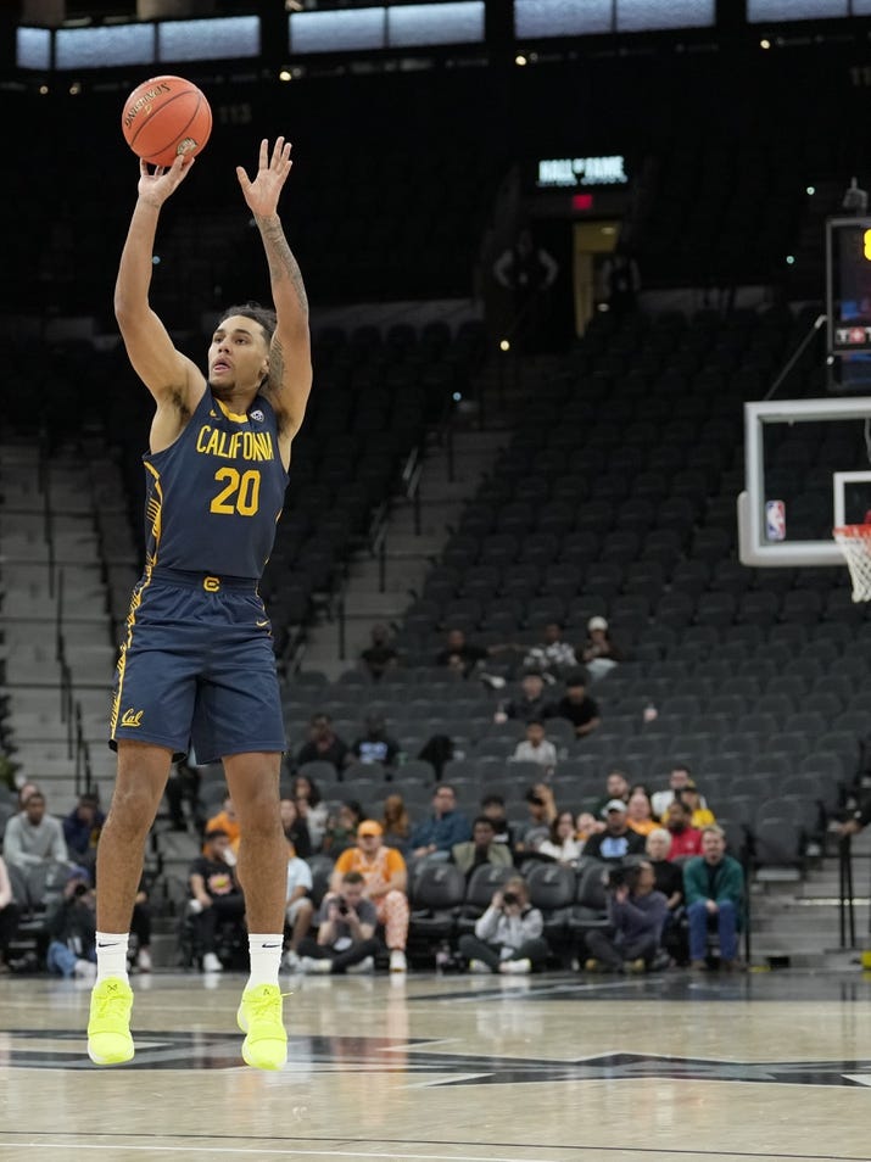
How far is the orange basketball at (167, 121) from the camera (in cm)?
694.9
